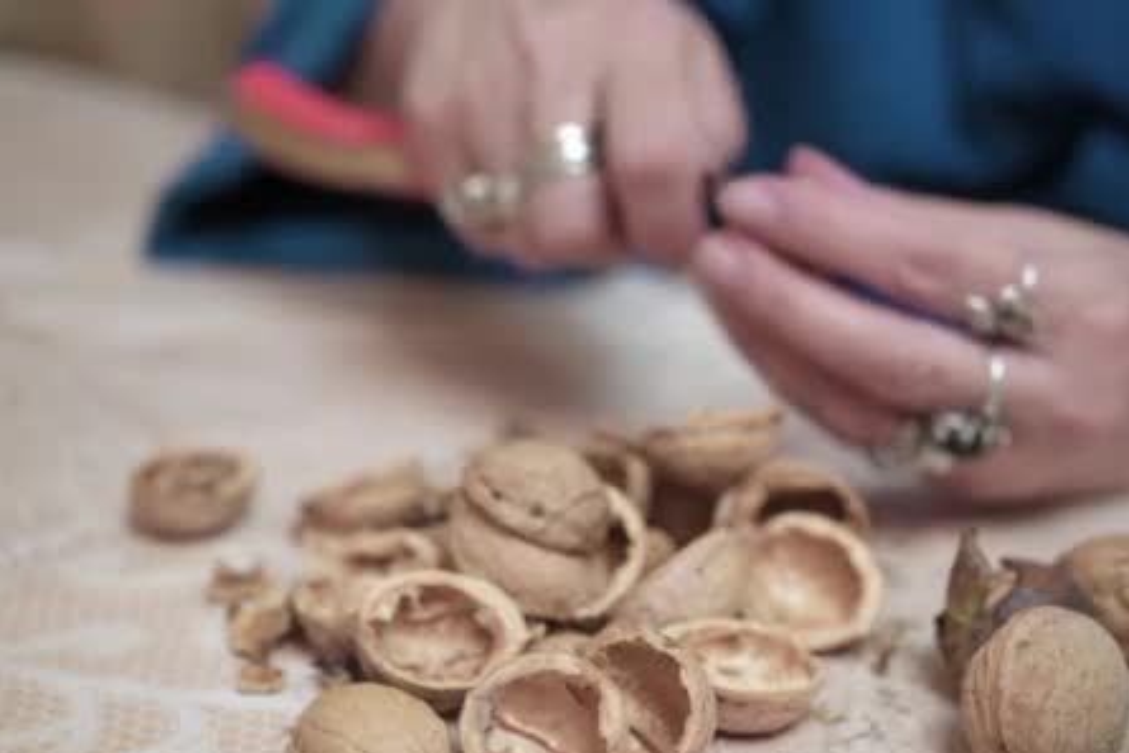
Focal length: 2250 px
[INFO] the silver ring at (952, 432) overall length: 3.5 cm
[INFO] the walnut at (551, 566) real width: 3.1 cm
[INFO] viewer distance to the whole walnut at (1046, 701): 44.2 cm
